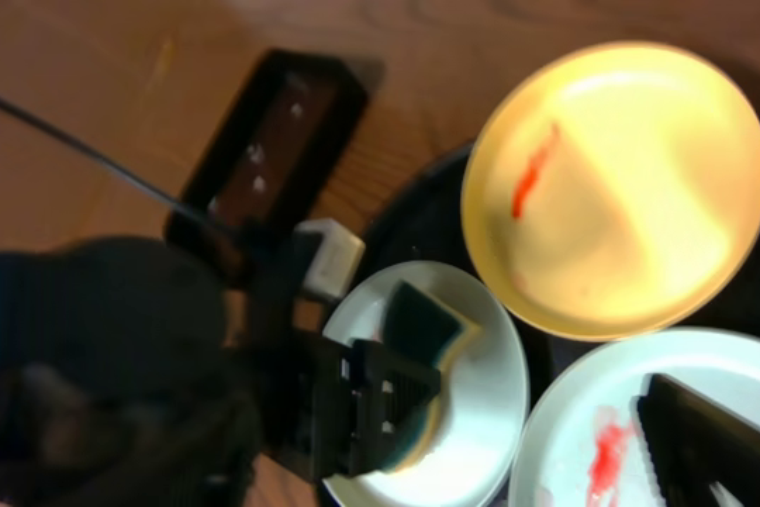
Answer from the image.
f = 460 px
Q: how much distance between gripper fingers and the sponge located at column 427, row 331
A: Approximately 22.2 centimeters.
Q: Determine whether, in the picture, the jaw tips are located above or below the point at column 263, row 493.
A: Above.
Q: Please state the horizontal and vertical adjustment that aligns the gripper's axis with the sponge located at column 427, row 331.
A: Left: 0.8 centimeters and down: 11.0 centimeters.
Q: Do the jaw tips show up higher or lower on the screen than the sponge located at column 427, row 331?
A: Lower.
